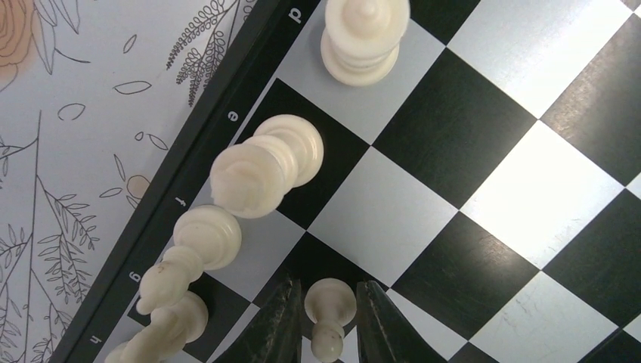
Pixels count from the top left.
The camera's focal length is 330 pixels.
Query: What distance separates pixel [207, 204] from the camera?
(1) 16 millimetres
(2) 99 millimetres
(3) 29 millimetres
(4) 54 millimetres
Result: (2) 99 millimetres
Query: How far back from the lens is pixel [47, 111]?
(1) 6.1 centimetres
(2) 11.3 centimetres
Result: (2) 11.3 centimetres
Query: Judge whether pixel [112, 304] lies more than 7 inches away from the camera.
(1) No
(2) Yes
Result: (1) No
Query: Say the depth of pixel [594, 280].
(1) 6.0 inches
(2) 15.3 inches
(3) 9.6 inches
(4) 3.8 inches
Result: (4) 3.8 inches
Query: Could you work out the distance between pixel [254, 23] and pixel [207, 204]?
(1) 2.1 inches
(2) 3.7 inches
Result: (1) 2.1 inches
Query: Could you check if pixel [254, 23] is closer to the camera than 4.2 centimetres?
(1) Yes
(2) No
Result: (2) No
